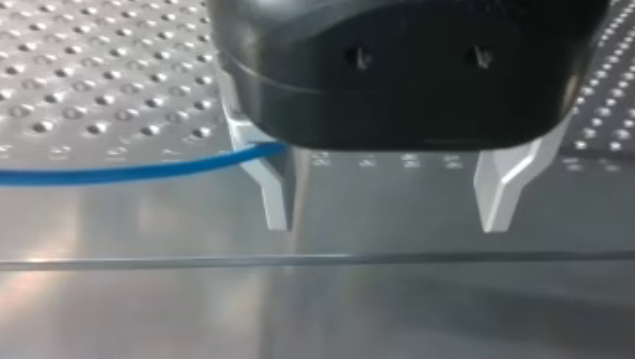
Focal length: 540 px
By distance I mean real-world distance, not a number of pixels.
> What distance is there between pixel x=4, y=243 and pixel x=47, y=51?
approx. 119 millimetres
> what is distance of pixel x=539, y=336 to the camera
approx. 176 millimetres
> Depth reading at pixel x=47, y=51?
approx. 262 millimetres
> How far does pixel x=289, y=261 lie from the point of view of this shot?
approx. 186 millimetres
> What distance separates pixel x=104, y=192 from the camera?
approx. 199 millimetres
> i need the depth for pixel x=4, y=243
approx. 177 millimetres
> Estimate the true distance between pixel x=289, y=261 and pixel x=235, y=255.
approx. 18 millimetres
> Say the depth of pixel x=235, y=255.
approx. 185 millimetres
